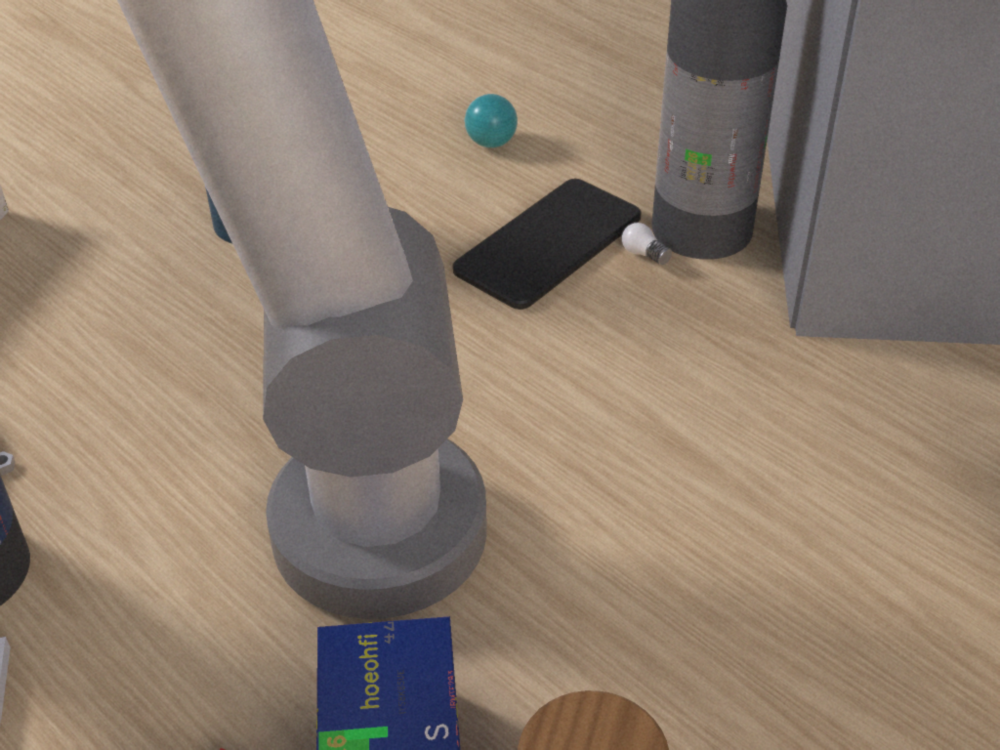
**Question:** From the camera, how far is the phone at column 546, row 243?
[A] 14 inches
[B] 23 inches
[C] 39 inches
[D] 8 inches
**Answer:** [C] 39 inches

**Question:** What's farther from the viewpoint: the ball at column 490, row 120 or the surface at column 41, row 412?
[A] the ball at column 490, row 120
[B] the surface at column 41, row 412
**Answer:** [A] the ball at column 490, row 120

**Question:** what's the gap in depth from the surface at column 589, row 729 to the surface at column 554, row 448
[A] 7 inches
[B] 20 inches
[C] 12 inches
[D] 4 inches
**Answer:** [C] 12 inches

